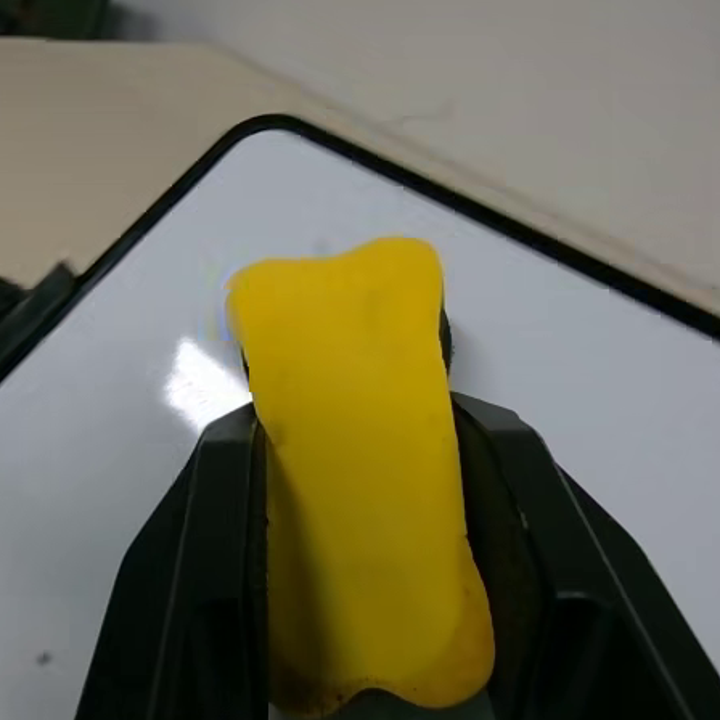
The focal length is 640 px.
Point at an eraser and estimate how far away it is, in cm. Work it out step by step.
Pixel: (355, 465)
Edge pixels: (335, 255), (387, 689)
Size in the image = √((387 − 335)² + (689 − 255)²) = 437 px
Physical size ≈ 6.4 cm
Distance from the camera = focal length × physical size / size in the image = 640 × 6.4 / 437 = 9.4 cm
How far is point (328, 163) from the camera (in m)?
0.14
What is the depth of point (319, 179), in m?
0.13
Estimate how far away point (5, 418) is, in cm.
11.8
